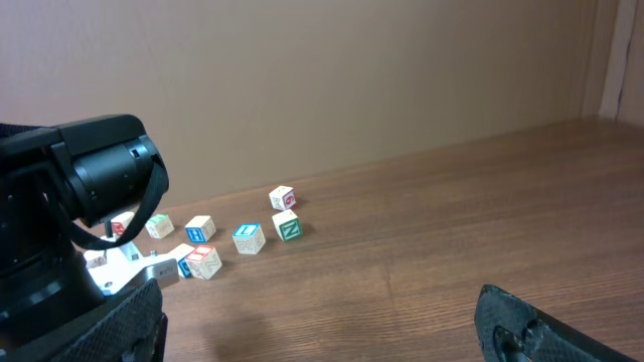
As a diptych made by cutting this image in two, which panel shows the pale wooden cube @ (202, 259), left or right? left
If the robot's rightward approach in the camera view was meant to end in line with the pale wooden cube @ (202, 259), which error did it make, overshot or stopped short? overshot
